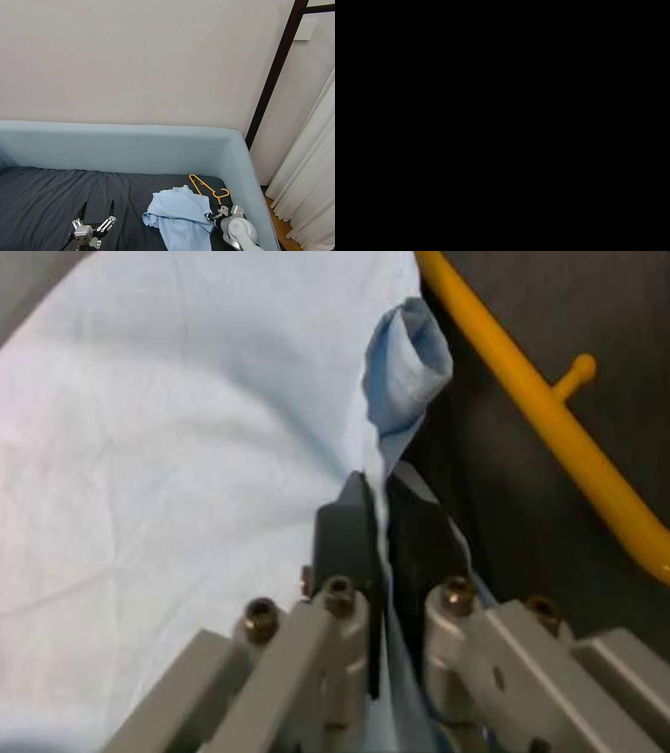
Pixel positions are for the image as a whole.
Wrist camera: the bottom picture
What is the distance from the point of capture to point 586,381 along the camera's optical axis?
0.135m

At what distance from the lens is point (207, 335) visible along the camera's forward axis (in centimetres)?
20.0

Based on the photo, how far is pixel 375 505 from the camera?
0.412 feet

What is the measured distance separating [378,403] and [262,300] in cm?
8.4

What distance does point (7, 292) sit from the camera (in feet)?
1.553

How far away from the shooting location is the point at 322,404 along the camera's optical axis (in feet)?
0.576

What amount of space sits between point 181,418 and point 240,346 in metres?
0.042

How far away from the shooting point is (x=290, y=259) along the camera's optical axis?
0.185 m

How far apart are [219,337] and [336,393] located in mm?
69

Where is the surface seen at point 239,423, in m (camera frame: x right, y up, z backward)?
(-0.047, 0.029, -0.191)

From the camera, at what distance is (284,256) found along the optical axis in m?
0.186

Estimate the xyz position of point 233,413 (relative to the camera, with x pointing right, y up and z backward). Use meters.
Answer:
(-0.050, 0.033, -0.193)

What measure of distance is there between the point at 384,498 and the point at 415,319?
0.166ft

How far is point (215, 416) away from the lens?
7.74 inches
